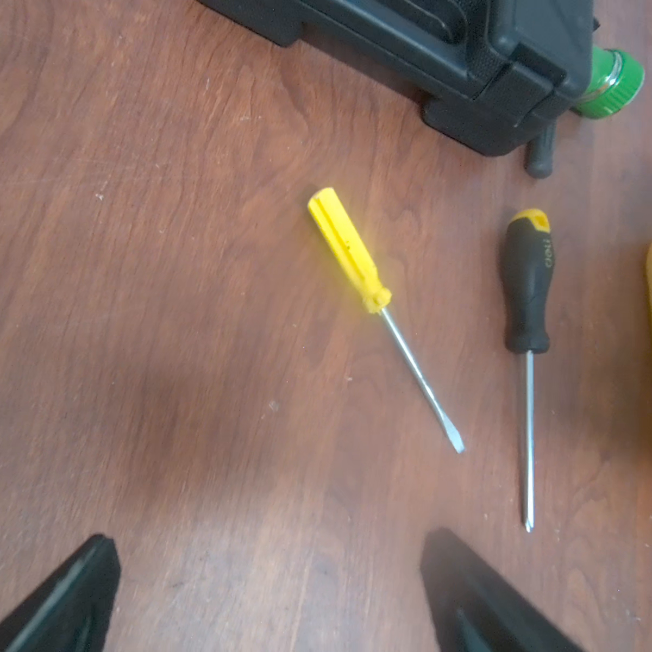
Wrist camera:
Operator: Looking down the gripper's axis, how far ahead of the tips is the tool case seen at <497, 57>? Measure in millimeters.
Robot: I'd say 177 mm.
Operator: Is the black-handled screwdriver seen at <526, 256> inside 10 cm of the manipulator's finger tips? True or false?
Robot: False
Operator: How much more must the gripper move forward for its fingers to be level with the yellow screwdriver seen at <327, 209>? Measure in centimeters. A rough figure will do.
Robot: The yellow screwdriver seen at <327, 209> is 14 cm ahead.
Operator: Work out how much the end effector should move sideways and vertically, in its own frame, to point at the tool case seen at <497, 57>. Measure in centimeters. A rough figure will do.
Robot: The sideways and vertical offset from the gripper's axis to the tool case seen at <497, 57> is 12 cm right and 12 cm up.
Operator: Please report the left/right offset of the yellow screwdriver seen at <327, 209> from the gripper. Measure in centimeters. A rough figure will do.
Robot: 3 cm right, approximately.
